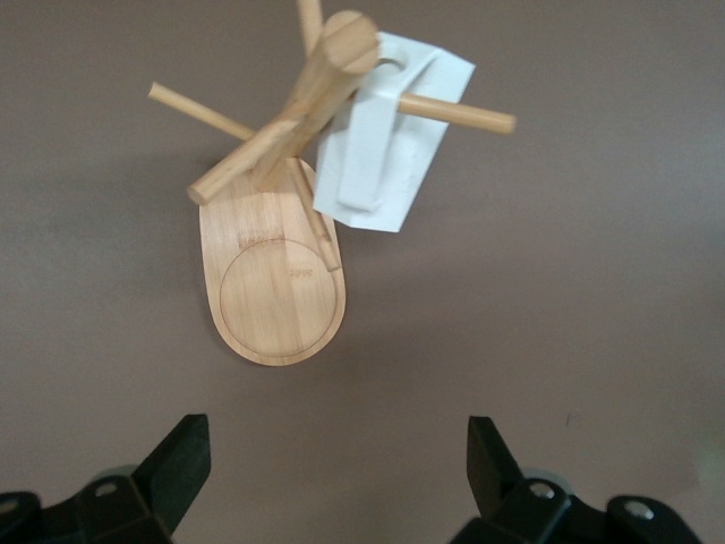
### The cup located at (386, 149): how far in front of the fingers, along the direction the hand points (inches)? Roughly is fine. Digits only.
3

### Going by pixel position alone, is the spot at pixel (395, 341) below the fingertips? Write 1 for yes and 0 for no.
0

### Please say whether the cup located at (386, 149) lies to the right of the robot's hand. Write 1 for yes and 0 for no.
1

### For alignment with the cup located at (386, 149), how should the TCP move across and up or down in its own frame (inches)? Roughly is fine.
1 to the right / 5 up

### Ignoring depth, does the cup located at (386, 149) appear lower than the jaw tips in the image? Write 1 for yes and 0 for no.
0

